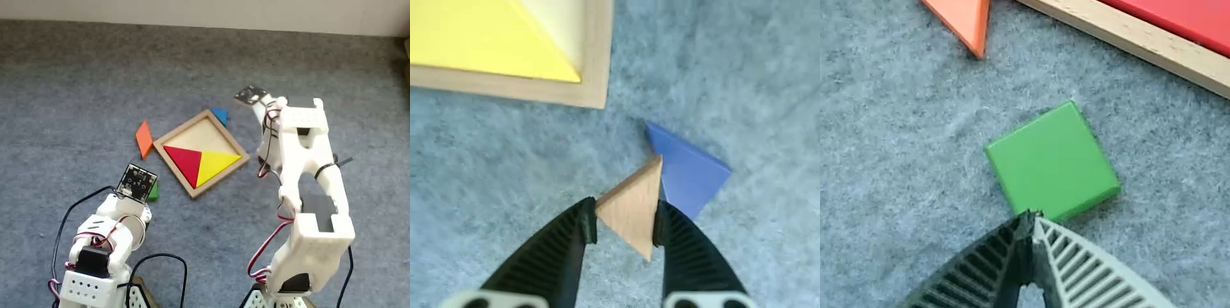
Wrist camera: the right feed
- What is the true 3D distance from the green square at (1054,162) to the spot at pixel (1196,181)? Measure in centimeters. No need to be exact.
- 5 cm
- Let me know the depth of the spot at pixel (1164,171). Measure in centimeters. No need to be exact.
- 15 cm
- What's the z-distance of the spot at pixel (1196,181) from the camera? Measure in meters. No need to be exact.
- 0.15 m
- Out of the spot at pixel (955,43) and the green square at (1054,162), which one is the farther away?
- The spot at pixel (955,43)
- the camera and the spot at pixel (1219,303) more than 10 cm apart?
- Yes
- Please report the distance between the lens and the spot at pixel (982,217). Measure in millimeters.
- 161 mm
